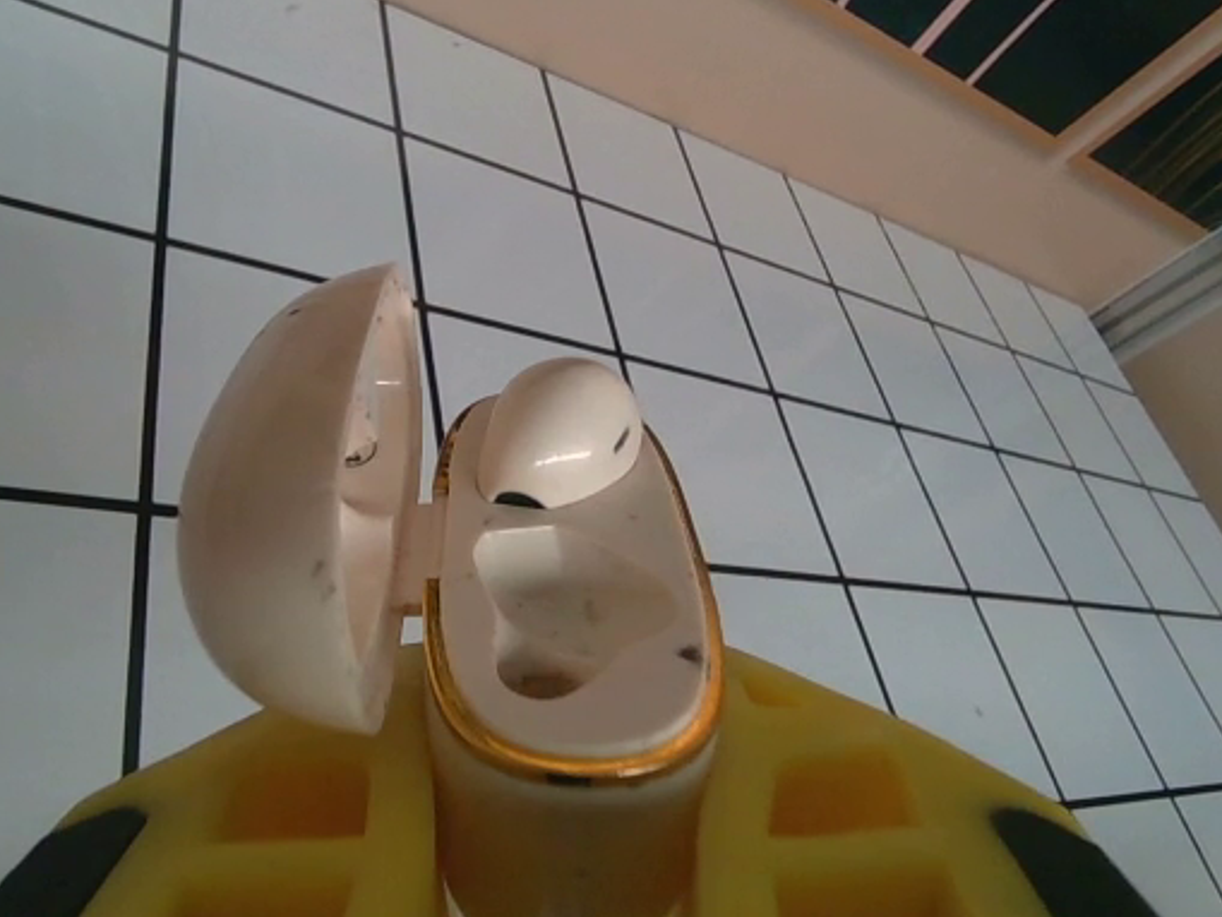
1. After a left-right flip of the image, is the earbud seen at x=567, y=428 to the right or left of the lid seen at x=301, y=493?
Left.
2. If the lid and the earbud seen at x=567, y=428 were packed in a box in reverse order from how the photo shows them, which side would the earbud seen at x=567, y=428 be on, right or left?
Left.
